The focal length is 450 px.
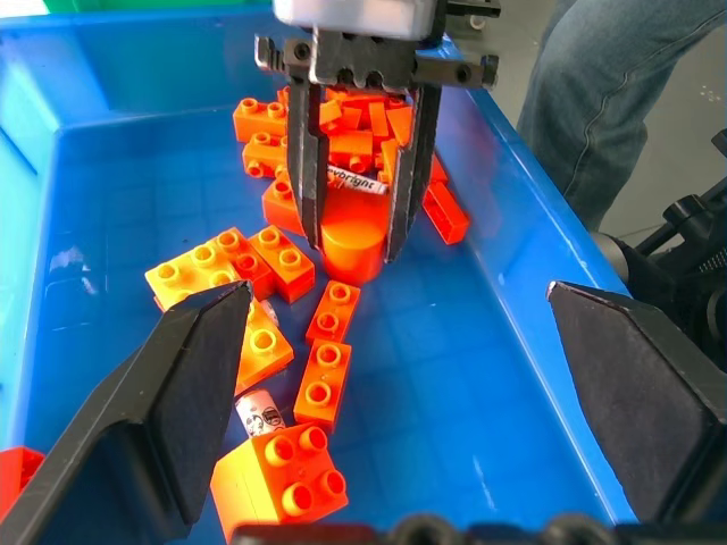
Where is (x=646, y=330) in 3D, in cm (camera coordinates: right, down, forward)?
(4.5, 0.9, 7.0)

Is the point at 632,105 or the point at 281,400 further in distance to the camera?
the point at 632,105

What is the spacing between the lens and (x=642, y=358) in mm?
69

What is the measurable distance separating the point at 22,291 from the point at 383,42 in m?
0.184

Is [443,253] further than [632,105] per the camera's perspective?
No

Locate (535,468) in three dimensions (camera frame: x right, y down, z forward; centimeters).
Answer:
(6.9, 7.7, 17.7)

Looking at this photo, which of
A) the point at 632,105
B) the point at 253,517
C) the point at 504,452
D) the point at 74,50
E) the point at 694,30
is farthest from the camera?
the point at 632,105

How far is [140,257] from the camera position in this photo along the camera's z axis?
0.710ft

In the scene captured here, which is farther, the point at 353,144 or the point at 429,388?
the point at 353,144

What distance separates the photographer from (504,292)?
0.703 ft

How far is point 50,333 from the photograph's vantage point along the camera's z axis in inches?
7.46

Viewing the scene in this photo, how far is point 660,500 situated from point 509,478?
12.1 centimetres

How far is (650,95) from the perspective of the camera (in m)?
0.546

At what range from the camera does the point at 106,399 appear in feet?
0.205

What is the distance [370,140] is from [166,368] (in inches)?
8.13

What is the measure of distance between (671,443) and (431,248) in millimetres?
176

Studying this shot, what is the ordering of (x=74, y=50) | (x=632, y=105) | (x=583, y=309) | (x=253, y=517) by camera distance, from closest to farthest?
(x=583, y=309) → (x=253, y=517) → (x=74, y=50) → (x=632, y=105)

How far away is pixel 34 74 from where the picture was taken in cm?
23.4

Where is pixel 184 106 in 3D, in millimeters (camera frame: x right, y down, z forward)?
(-107, -102, 268)

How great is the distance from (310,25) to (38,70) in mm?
178

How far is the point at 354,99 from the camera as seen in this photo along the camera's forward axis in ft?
0.838

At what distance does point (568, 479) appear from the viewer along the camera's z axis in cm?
17.5

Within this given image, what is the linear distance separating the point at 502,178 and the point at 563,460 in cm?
12.0
